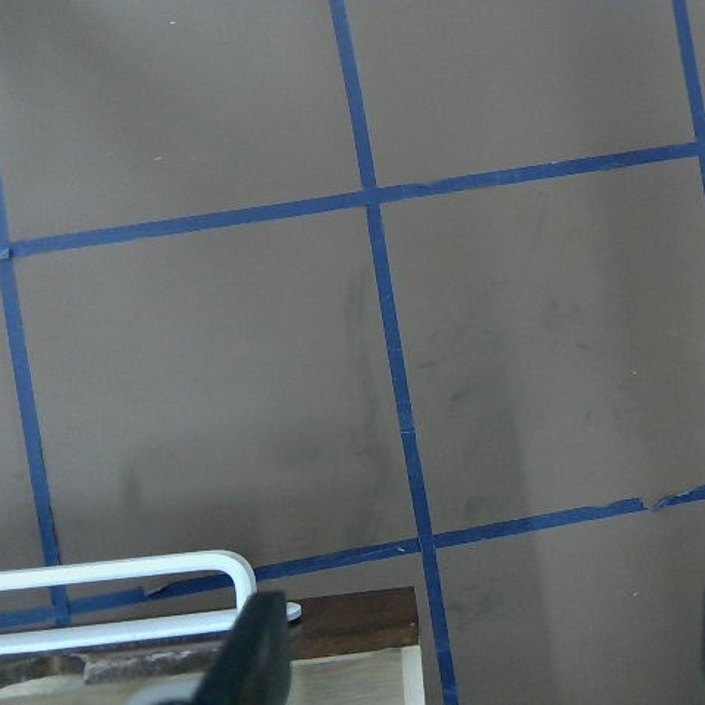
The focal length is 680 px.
In the image, to point at the handle, up or down for the end effector?
down
Compared with the jaws, is the handle on the left or the right?
left
